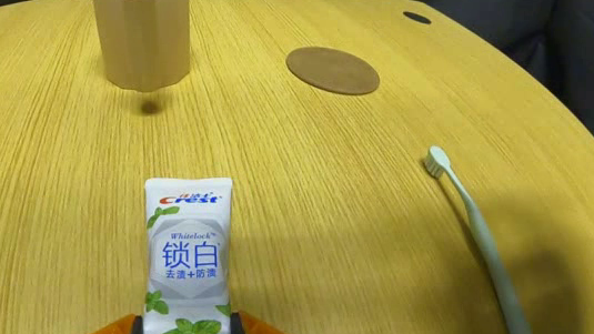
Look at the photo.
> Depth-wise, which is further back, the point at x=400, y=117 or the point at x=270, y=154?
the point at x=400, y=117
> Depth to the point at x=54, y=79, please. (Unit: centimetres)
approx. 24.6 cm
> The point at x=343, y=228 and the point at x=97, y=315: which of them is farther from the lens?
the point at x=343, y=228
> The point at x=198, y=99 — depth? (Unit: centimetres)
approx. 25.5 cm
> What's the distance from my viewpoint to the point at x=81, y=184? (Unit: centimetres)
approx. 17.6 cm
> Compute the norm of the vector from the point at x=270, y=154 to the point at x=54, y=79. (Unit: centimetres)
approx. 20.4 cm
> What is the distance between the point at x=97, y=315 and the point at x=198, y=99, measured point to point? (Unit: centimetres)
approx. 18.6 cm
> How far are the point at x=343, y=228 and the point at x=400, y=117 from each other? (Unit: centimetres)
approx. 14.6 cm
